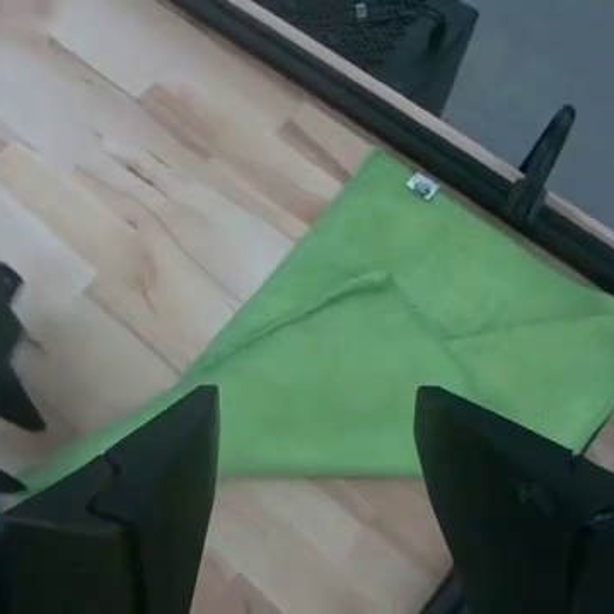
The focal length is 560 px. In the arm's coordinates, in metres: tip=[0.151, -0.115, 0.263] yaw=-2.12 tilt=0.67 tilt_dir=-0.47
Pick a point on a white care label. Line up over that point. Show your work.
White care label: at (423, 186)
Going straight down, the gripper lands at: (303, 462)
Offset right in the image ≈ 0.095 m
Offset up in the image ≈ 0.203 m
Image right, in the arm's axes = (cos(yaw), sin(yaw)) = (cos(-2.12), sin(-2.12)) = (-0.522, -0.853)
Image up, in the arm's axes = (-sin(yaw), cos(yaw)) = (0.853, -0.522)
Move = offset right × image right + offset up × image up = 0.095 × (-0.522, -0.853) + 0.203 × (0.853, -0.522) = (0.124, -0.187) m
Goal = tip + move = (0.151, -0.115) + (0.124, -0.187) = (0.275, -0.302) m
Distance to move = √(0.124² + (-0.187)²) = 0.224 m
Lined up already (within 0.02 m)? 0.224 ≥ 0.02, so no
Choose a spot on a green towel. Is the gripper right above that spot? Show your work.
Green towel: at (408, 301)
Going straight down, the gripper lands at: (303, 462)
Offset right in the image ≈ 0.077 m
Offset up in the image ≈ 0.112 m
Image right, in the arm's axes = (cos(yaw), sin(yaw)) = (cos(-2.12), sin(-2.12)) = (-0.522, -0.853)
Image up, in the arm's axes = (-sin(yaw), cos(yaw)) = (0.853, -0.522)
Move = offset right × image right + offset up × image up = 0.077 × (-0.522, -0.853) + 0.112 × (0.853, -0.522) = (0.055, -0.124) m
Goal = tip + move = (0.151, -0.115) + (0.055, -0.124) = (0.206, -0.239) m
Distance to move = √(0.055² + (-0.124)²) = 0.136 m
Lined up (within 0.02 m)? 0.136 ≥ 0.02, so no
